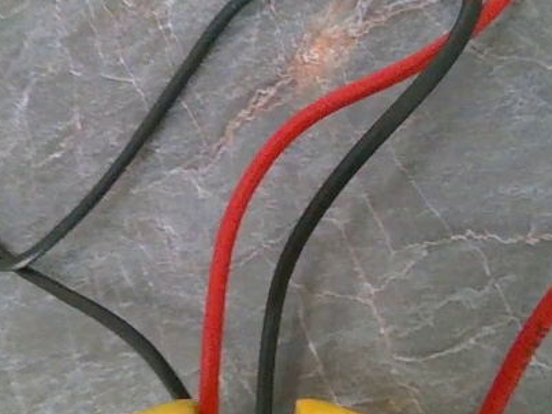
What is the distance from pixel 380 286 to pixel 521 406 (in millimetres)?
32

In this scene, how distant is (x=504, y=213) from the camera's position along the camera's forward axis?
99mm

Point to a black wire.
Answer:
[283,257]

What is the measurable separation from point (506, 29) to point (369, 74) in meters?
0.026

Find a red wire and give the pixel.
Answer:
[231, 231]

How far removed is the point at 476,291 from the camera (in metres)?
0.099

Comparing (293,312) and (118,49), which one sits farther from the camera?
(118,49)

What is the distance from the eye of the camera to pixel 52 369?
5.02 inches

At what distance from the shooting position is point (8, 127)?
0.141 m

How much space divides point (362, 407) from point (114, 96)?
91 millimetres

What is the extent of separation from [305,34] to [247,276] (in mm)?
53

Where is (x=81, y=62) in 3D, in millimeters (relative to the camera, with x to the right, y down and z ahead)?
(-50, -37, 135)

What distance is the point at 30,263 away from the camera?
0.130 m

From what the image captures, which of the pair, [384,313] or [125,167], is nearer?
[384,313]

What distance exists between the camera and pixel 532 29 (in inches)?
3.98

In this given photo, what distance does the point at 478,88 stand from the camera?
103 millimetres

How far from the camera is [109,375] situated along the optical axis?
0.400ft

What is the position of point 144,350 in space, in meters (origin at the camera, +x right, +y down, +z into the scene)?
(-0.029, 0.031, 0.114)
